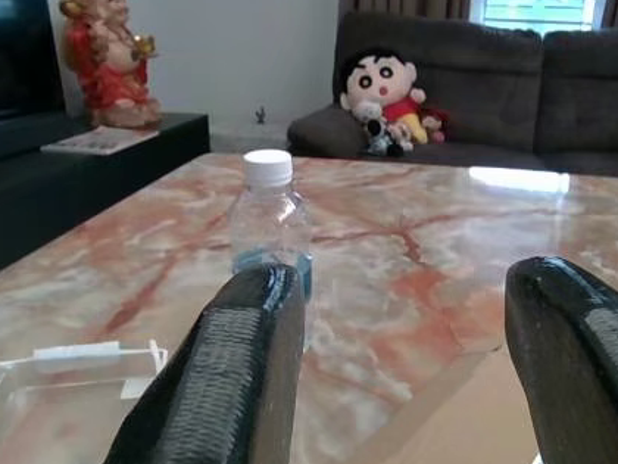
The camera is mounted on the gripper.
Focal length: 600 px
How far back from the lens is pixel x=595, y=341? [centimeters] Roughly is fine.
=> 7 cm.
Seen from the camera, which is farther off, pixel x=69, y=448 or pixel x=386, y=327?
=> Pixel x=386, y=327.
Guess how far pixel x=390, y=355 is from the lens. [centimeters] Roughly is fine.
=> 41 cm.
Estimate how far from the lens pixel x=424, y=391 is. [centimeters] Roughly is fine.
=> 36 cm.
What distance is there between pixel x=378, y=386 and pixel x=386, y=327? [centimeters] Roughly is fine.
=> 7 cm.
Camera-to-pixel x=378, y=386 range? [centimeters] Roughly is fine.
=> 37 cm.
